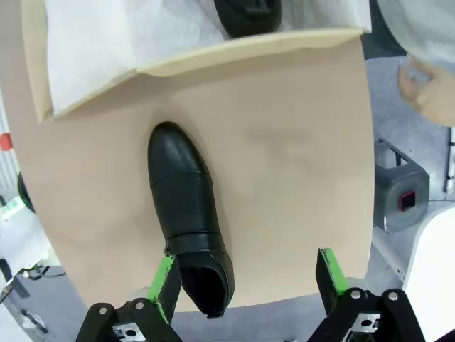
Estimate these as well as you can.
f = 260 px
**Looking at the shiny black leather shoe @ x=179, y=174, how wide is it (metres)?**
0.074

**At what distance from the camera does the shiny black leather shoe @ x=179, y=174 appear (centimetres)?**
31.2

